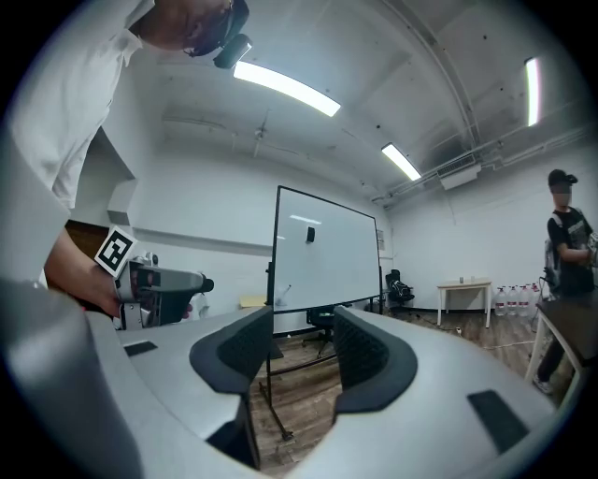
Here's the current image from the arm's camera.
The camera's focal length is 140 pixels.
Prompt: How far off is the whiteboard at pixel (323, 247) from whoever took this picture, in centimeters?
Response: 114.0 centimeters

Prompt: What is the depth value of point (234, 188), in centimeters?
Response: 215.0 centimeters

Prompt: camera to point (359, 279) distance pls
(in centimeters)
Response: 127.6 centimeters

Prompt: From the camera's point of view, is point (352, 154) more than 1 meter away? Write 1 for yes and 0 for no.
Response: 1

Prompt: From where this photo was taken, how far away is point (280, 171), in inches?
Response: 103.0 inches

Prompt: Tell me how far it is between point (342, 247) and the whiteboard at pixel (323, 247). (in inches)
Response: 8.5 inches

